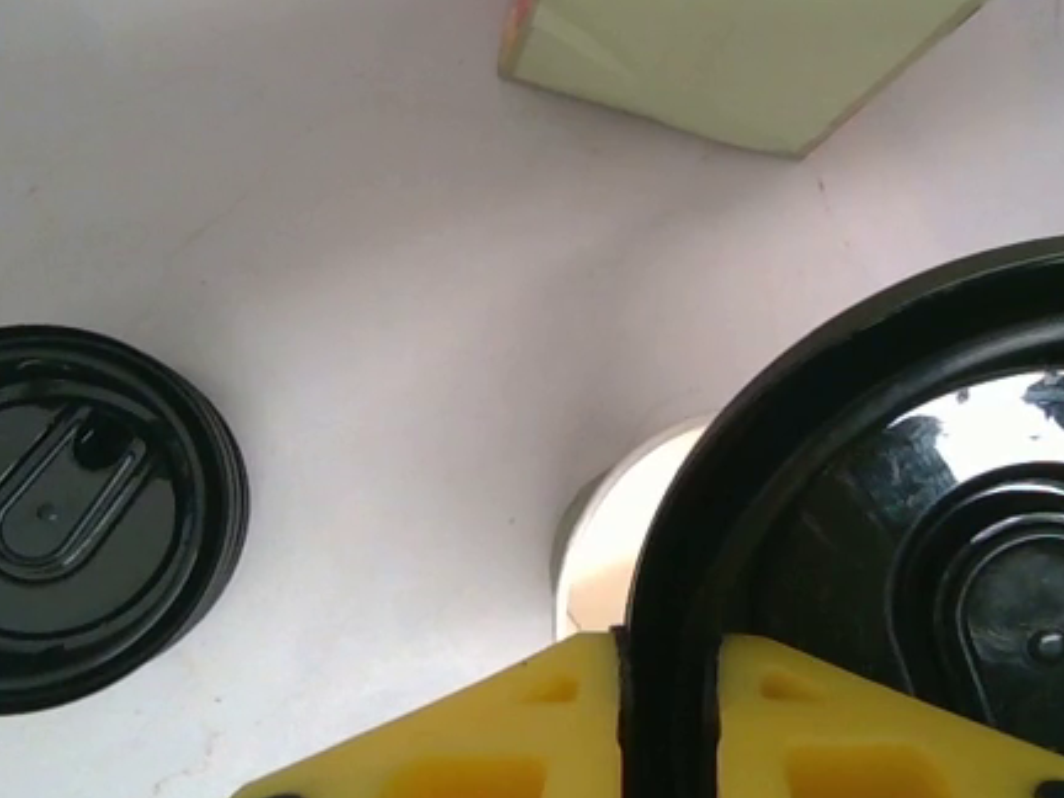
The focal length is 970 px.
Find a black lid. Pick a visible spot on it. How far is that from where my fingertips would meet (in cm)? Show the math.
Where the fingertips would meet: pixel (672, 686), depth ≈ 9.4 cm
Black lid: pixel (60, 501), depth ≈ 24.1 cm
Forward = object depth - fingertip depth = 24.1 - 9.4 = 14.7 cm
Right of the fingertips ≈ -15.1 cm
Down from the fingertips ≈ 0.9 cm
Distance = √(forward² + right² + down²) = √(14.7² + (-15.1)² + 0.9²) = 21.1 cm
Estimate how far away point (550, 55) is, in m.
0.29
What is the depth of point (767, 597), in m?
0.10
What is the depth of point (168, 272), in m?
0.29
